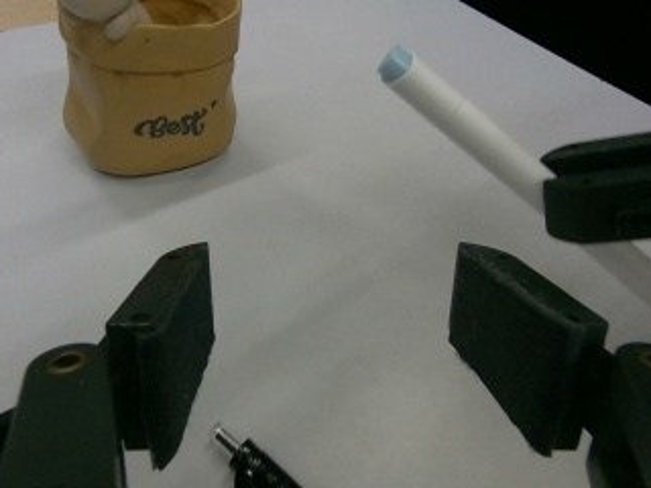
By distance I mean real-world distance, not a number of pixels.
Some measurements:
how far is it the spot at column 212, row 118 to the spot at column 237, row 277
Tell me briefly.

7.9cm

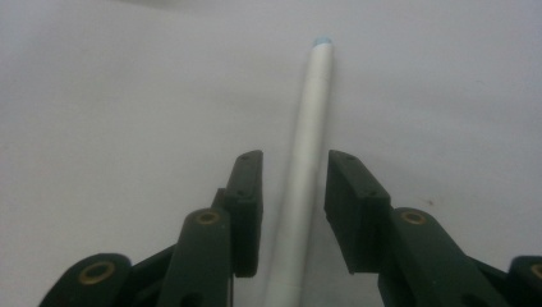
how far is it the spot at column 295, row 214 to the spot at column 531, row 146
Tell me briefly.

11.2cm

